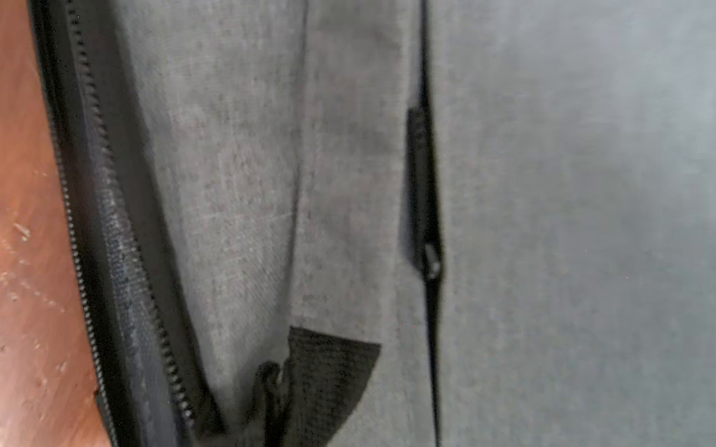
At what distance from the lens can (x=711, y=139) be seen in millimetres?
188

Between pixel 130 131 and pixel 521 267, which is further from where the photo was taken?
pixel 521 267

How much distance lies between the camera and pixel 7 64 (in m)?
0.094

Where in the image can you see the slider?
[270, 380]

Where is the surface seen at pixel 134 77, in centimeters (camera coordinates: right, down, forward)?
(-4.8, -2.9, 8.7)

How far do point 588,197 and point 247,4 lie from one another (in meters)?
0.119

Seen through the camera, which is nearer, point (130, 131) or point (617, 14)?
point (130, 131)

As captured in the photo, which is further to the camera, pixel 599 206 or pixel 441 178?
pixel 599 206

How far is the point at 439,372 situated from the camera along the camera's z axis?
12.6cm

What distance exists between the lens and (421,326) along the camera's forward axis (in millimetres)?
123

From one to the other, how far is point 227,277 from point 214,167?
0.024m

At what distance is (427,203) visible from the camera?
12.2 centimetres

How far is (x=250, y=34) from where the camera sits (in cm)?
9.6

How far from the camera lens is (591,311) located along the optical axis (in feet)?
0.519

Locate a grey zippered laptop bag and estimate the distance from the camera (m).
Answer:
[590, 220], 0.158 m

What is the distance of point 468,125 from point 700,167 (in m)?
0.106

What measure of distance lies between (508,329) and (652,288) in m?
0.069

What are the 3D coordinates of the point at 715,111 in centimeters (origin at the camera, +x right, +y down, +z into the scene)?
(12.1, -3.5, 18.9)

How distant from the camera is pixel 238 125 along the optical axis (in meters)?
0.096
